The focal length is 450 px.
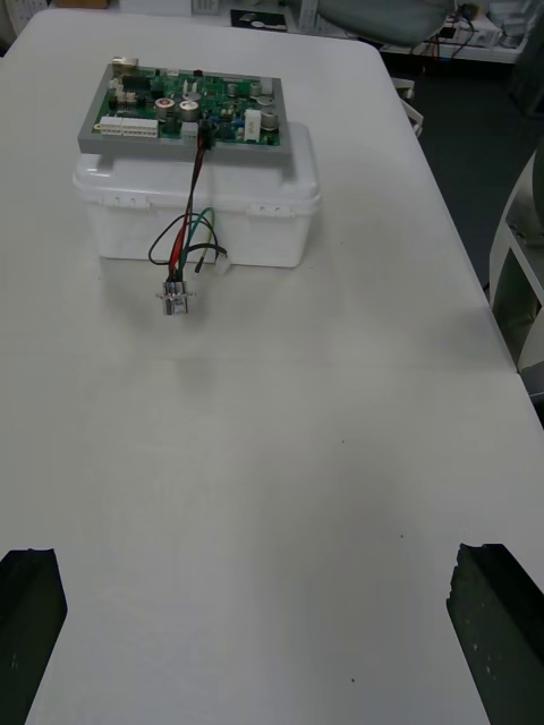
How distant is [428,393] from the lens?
0.456 meters

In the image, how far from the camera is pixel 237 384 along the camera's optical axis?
1.434 feet

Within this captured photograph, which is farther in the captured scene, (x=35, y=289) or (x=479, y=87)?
(x=479, y=87)

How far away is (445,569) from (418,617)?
0.046 m

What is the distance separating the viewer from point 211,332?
0.472 metres

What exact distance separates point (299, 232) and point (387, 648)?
38.3 centimetres

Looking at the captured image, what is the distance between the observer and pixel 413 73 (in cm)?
257.6

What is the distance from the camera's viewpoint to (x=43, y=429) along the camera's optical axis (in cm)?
38.8

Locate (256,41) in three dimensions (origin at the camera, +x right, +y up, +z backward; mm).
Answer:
(-24, 692, -950)

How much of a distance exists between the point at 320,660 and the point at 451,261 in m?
0.489

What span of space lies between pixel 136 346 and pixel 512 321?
1.379 feet

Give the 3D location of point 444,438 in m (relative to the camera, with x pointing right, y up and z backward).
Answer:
(0.170, -0.076, -0.427)

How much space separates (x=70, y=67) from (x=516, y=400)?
0.894 meters

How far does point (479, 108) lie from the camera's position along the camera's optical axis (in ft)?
7.953

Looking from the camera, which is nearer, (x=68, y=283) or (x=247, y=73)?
(x=68, y=283)

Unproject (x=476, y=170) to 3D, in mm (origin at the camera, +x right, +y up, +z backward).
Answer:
(960, 878, -2030)

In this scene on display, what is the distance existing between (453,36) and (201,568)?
9.798 ft

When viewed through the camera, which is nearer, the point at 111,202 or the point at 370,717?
the point at 370,717

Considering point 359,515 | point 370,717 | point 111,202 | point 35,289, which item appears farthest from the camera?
point 35,289

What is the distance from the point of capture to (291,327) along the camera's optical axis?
1.600 feet

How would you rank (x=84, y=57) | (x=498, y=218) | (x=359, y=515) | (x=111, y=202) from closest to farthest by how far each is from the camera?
(x=359, y=515) < (x=111, y=202) < (x=84, y=57) < (x=498, y=218)

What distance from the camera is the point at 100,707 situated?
28.2cm

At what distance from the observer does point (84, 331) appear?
0.455m
